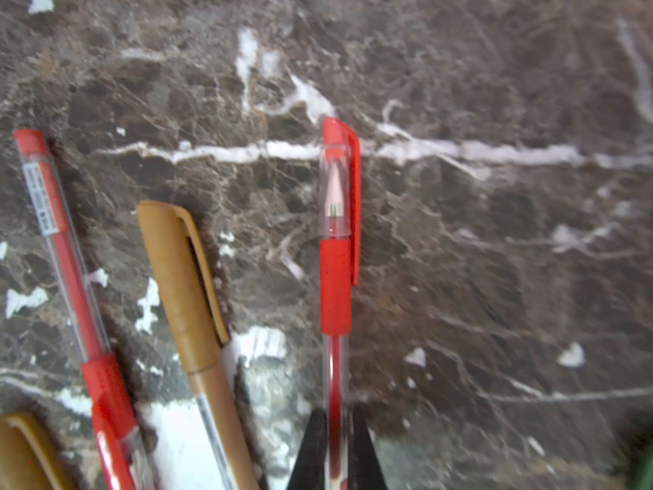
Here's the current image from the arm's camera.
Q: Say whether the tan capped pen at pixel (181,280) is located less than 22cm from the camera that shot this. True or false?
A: True
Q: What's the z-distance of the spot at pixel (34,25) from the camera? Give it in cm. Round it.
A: About 11cm
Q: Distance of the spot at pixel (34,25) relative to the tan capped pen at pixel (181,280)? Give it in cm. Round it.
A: About 11cm
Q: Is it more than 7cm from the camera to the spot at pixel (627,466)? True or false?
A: True
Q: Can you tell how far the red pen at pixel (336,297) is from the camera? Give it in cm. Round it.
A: About 9cm
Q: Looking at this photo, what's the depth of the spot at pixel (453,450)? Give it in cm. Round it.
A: About 10cm
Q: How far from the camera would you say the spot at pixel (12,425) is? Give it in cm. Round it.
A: About 11cm
